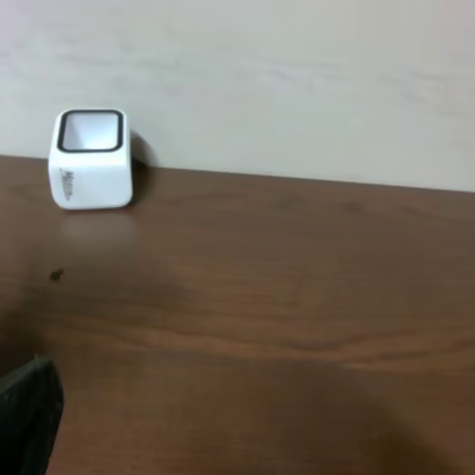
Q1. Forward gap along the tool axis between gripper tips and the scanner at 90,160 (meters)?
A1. About 0.382 m

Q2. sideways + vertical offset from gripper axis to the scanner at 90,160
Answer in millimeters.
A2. Left by 195 mm, then down by 47 mm

